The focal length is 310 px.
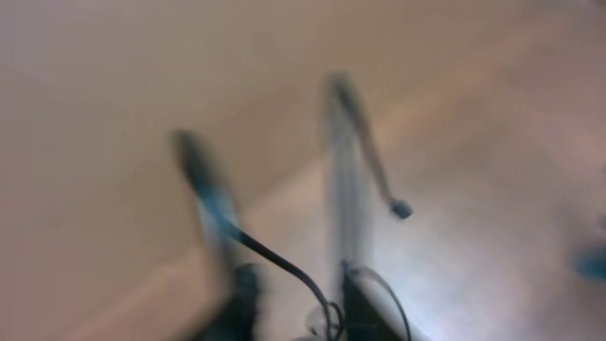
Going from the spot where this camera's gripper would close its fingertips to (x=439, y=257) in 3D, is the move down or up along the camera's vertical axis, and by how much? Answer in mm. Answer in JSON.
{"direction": "down", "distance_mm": 112}

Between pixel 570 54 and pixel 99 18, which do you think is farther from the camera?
pixel 570 54

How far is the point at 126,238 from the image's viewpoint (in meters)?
0.54

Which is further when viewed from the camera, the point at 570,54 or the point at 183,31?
the point at 570,54

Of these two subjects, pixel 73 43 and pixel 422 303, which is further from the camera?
pixel 422 303

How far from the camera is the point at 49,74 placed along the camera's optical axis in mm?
326

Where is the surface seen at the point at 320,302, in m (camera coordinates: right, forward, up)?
(0.028, 0.527, -0.226)

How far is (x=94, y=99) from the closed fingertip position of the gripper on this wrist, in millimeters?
387

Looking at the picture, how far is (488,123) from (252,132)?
47.7 centimetres

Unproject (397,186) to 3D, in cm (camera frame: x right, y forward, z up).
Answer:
(18.3, 60.5, -3.0)

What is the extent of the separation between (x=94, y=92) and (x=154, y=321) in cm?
44.2

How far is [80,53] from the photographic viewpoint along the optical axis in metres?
0.33

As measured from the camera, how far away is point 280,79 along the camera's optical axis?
48.8 cm

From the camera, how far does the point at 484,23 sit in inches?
25.71

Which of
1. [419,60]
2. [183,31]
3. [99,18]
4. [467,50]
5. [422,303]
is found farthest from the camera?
[467,50]

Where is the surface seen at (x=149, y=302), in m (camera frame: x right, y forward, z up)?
(-0.308, 0.605, -0.261)

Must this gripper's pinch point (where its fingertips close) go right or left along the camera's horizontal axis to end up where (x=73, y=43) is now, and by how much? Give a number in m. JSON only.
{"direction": "left", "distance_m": 0.241}

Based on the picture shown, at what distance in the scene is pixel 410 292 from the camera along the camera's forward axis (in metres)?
0.50

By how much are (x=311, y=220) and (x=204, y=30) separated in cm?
38.3

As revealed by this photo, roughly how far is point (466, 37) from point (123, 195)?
73.4cm

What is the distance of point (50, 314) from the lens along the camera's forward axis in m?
0.57

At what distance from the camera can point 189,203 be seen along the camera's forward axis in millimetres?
562

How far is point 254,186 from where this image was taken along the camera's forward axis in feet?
2.05

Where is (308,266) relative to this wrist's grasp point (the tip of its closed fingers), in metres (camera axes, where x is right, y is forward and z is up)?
(0.008, 0.469, -0.142)

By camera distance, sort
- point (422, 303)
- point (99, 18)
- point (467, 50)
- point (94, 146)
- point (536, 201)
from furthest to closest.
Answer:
point (467, 50), point (536, 201), point (422, 303), point (94, 146), point (99, 18)

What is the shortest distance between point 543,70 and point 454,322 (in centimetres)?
56.9

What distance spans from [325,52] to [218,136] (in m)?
0.22
